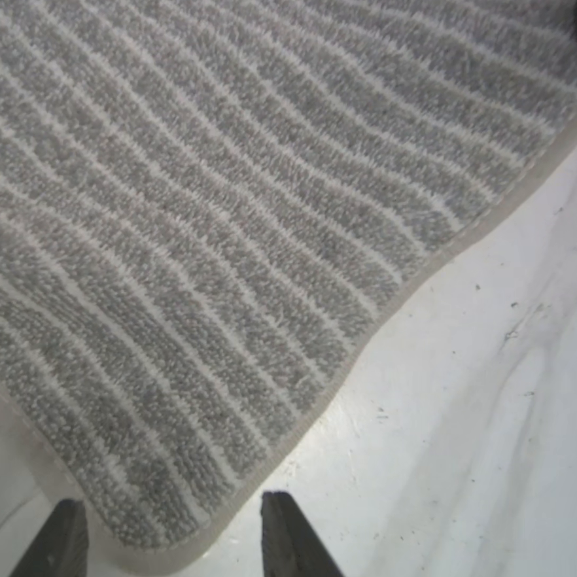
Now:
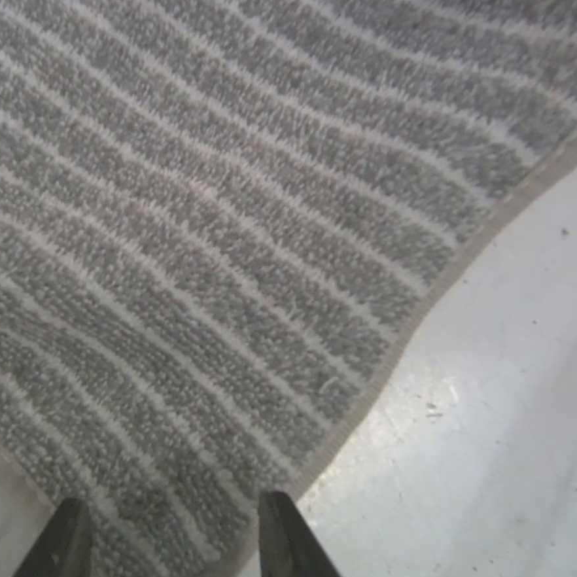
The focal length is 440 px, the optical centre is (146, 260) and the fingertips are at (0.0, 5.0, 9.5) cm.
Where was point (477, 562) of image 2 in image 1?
[404, 533]
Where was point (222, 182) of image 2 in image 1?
[234, 209]
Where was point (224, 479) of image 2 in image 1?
[216, 453]
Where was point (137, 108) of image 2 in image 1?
[166, 133]
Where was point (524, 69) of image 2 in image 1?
[458, 160]
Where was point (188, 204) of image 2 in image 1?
[207, 222]
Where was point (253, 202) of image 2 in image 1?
[256, 228]
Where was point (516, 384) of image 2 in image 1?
[439, 398]
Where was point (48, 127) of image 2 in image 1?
[89, 135]
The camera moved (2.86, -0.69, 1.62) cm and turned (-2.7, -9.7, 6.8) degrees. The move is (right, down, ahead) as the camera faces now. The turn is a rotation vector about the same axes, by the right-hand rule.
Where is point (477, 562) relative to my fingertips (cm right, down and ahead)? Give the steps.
Same point in image 1: (404, 533)
Lens distortion: small
With the camera's turn undone = (404, 533) rotated by (2.7, 9.7, -6.8) degrees = (541, 499)
Shift in x = 541 - 477 = 64 px
Pixels from centre = 541 - 146 = 395 px
Depth = (focal length * move right - pixels from centre * move ahead) / shift = (440 * 2.86 - 395 * 1.62) / 64 = (1258.4 - 639.9) / 64 = 618.5 / 64 = 9.7 cm
Right of the camera ≈ 7.3 cm
Down from the camera ≈ 6.3 cm
Offset = (right, down, depth) - fingertips = (7.3, 6.3, 9.7) - (0.0, 5.0, 9.5) = (7.3, 1.3, 0.2) cm
If I closed now, would that point be between the fingertips? no
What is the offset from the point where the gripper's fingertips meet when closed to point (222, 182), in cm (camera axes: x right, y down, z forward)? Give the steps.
Same point in image 1: (234, 209)
Lens distortion: small
With the camera's turn undone = (234, 209) rotated by (2.7, 9.7, -6.8) degrees = (307, 170)
Shift in x = 307 - 222 = 85 px
Pixels from centre = 307 - 146 = 161 px
Depth = (focal length * move right - pixels from centre * move ahead) / shift = (440 * 2.86 - 161 * 1.62) / 85 = (1258.4 - 260.82) / 85 = 997.58 / 85 = 11.7 cm
Right of the camera ≈ 2.0 cm
Down from the camera ≈ -1.9 cm
Offset = (right, down, depth) - fingertips = (2.0, -1.9, 11.7) - (0.0, 5.0, 9.5) = (2.0, -6.9, 2.2) cm
If I closed now, would that point be between the fingertips? no
